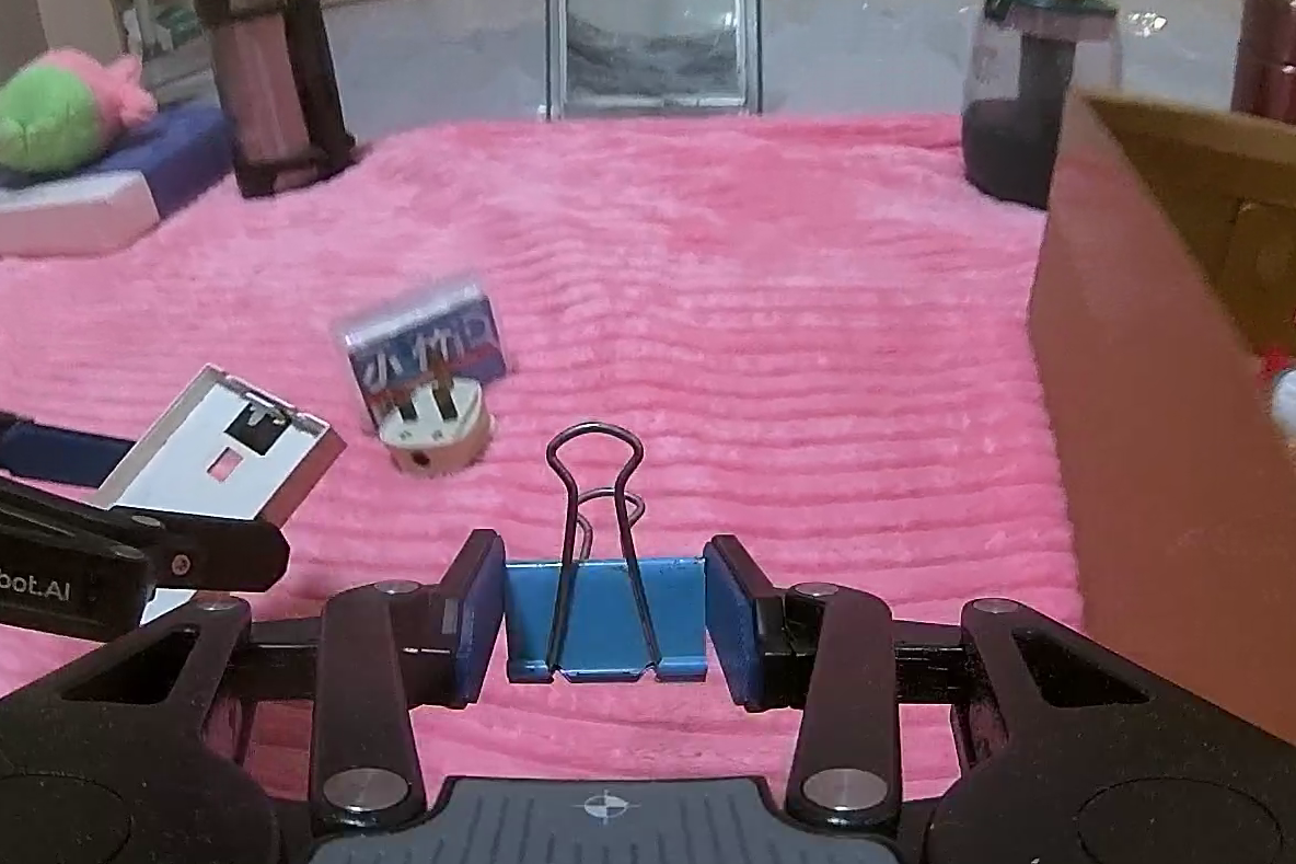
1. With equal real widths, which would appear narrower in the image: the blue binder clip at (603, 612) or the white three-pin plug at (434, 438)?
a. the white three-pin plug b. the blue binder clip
a. the white three-pin plug
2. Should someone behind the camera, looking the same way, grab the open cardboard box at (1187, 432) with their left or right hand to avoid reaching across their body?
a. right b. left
a. right
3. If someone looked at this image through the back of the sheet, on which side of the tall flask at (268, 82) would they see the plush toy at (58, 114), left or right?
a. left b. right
b. right
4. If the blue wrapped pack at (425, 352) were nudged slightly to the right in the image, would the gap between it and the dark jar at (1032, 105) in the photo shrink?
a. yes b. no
a. yes
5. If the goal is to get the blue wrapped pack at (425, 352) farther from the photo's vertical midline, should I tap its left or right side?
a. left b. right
b. right
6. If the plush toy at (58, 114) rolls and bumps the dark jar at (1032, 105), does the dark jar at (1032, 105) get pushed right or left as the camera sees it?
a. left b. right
b. right
